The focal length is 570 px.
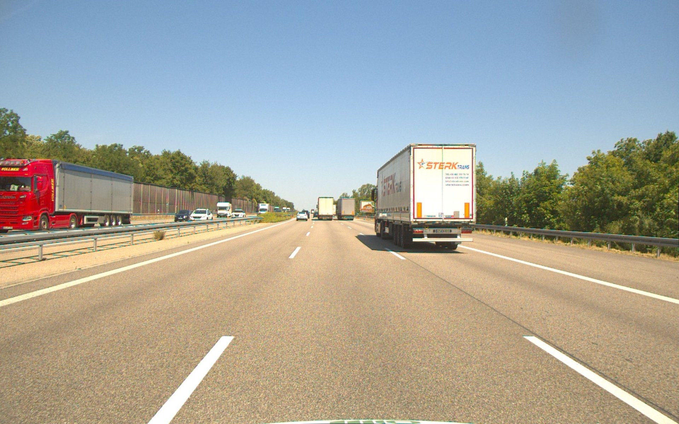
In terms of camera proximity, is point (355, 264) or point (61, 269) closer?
point (61, 269)

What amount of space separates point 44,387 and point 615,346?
5.96 metres

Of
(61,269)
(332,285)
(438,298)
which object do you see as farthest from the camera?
(61,269)

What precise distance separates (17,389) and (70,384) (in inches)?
16.2

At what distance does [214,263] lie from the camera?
16.6m

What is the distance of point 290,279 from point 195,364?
6.99 meters

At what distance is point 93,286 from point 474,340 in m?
7.88

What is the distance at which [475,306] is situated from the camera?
9.38 m

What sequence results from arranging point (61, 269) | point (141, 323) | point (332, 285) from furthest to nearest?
1. point (61, 269)
2. point (332, 285)
3. point (141, 323)

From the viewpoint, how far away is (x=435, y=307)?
9170mm

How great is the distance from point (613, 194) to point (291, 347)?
105 ft

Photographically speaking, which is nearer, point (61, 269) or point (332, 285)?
point (332, 285)

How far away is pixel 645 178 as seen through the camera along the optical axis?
33.3 meters

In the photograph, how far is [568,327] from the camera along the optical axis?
7.73 metres

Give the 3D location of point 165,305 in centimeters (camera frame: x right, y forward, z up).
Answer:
(-287, 914, -148)

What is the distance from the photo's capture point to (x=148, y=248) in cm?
2207

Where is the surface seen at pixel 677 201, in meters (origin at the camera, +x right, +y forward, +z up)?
(15.29, 26.29, 0.31)

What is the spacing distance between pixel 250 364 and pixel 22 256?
14.4 metres

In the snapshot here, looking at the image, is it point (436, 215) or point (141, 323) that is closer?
point (141, 323)

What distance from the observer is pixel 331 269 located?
15141 mm

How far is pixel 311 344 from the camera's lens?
21.6 feet

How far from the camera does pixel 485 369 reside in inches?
224

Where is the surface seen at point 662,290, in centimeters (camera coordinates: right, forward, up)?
(655, 1177, -161)
